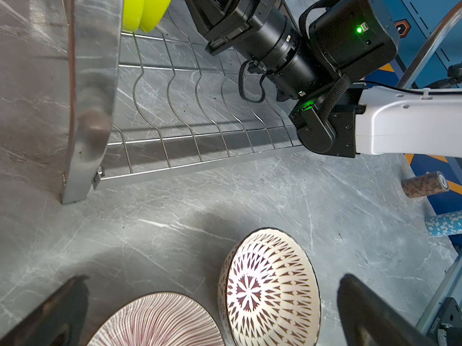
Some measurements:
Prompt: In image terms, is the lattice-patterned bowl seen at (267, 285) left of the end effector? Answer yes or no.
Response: no

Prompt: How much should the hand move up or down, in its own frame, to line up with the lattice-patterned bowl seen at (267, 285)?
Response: 0.175 metres down

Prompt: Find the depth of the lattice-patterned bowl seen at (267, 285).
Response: 0.288 metres

